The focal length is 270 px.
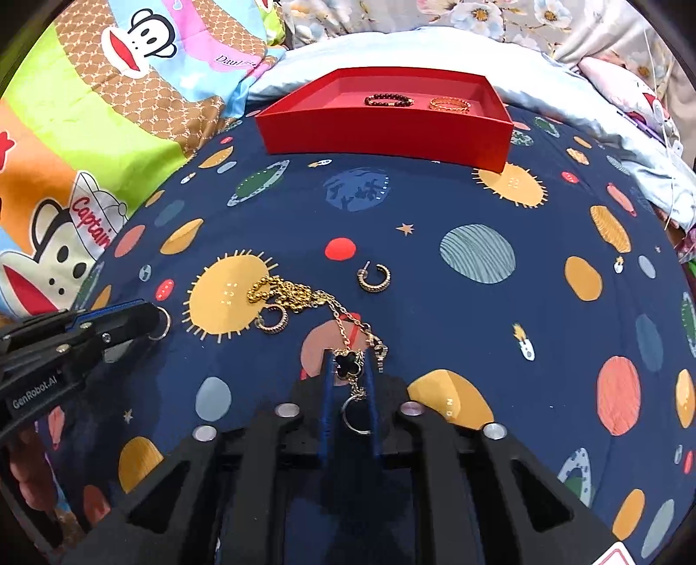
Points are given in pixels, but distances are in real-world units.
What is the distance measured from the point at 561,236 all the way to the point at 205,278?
260 millimetres

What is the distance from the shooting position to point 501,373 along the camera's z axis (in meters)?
0.112

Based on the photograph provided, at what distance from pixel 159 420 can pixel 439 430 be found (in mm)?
152

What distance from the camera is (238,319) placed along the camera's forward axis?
0.150 metres

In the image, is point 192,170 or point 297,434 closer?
point 297,434

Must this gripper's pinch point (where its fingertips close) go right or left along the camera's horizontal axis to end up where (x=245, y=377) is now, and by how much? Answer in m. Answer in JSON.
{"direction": "left", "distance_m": 0.056}

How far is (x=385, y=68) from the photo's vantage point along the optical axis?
30.8 cm

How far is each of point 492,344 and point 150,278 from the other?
0.251 metres

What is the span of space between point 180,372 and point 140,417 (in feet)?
0.154

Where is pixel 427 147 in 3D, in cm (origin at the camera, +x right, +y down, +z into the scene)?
(6.7, -12.4, 20.1)

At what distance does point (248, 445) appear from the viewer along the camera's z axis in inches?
2.36

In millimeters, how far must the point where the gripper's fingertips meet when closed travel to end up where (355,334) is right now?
17

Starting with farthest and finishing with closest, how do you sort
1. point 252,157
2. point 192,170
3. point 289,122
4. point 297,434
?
point 192,170 → point 252,157 → point 289,122 → point 297,434

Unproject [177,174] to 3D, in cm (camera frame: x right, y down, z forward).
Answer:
(-24.4, -16.7, 29.7)

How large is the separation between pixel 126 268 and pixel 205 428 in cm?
23.0

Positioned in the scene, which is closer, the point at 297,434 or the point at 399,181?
the point at 297,434

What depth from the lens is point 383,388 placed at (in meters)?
0.091

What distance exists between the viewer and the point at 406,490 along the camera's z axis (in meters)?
0.091

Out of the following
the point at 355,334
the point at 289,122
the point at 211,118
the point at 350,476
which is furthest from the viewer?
the point at 211,118

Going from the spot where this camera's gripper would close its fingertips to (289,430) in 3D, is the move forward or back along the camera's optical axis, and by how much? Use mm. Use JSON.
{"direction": "back", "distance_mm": 58}

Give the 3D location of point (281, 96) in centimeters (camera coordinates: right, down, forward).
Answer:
(-12.9, -37.0, 39.7)

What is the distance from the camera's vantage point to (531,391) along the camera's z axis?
0.339ft

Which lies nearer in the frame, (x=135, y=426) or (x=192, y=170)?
(x=135, y=426)

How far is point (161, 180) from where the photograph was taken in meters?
0.301

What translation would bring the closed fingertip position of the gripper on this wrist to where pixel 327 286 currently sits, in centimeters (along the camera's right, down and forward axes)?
(-1.4, -4.0, 2.5)

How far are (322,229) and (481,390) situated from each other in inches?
5.48

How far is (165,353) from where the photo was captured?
0.468 ft
